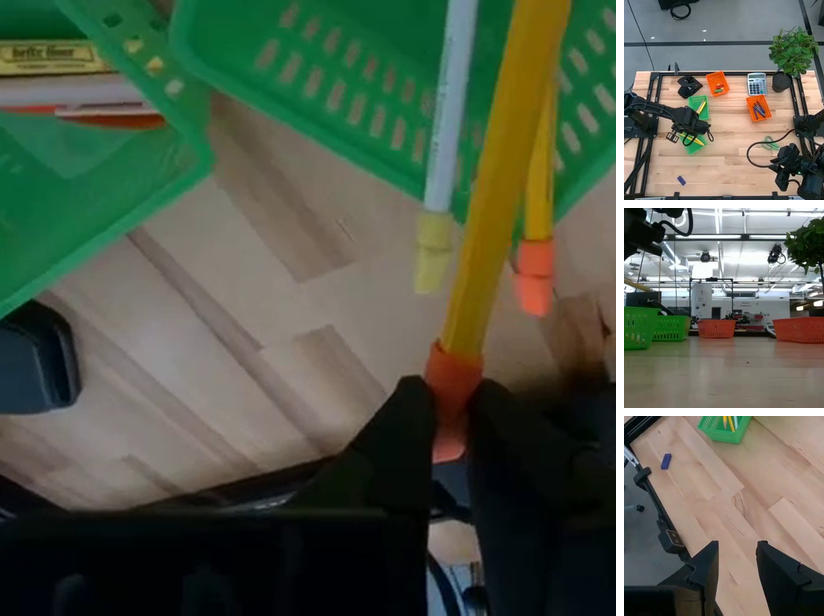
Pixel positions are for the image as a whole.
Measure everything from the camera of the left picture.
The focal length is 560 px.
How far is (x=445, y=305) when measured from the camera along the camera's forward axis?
25.8 cm

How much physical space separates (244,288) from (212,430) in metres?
0.126

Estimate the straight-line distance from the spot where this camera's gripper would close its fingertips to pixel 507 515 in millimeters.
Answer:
35

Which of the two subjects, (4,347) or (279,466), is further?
(279,466)

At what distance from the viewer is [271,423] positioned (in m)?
0.344

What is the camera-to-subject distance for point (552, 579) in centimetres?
5.7

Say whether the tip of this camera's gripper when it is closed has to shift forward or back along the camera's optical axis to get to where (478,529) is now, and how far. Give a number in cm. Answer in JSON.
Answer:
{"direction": "back", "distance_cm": 1.8}

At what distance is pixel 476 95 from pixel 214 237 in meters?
0.126

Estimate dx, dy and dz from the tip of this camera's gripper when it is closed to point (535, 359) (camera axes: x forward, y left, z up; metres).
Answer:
(0.167, -0.089, -0.007)

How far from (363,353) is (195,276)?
9.1 centimetres

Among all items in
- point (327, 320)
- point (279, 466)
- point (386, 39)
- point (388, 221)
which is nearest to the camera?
point (386, 39)

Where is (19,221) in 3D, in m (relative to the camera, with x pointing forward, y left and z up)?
(0.255, 0.118, 0.036)

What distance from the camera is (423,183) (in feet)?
0.510

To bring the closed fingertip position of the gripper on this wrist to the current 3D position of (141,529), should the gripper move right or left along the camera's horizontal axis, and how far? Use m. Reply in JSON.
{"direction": "left", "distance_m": 0.040}

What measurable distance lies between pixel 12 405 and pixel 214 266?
159mm

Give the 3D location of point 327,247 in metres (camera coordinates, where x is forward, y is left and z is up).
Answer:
(0.246, -0.009, 0.027)

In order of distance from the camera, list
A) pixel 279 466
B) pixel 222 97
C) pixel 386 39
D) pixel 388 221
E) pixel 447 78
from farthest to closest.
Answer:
pixel 279 466, pixel 388 221, pixel 222 97, pixel 386 39, pixel 447 78

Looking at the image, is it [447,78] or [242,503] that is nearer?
[447,78]

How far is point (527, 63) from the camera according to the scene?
0.069 m

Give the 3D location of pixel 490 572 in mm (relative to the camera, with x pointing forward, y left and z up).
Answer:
(81, -28, -41)

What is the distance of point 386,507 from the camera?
0.193 ft

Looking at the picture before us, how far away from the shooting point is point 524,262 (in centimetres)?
15.4

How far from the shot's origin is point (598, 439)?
266 millimetres

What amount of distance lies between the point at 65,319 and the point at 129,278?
51mm

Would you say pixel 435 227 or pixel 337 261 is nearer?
pixel 435 227

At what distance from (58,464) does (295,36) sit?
1.148 ft

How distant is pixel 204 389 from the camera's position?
1.082 ft
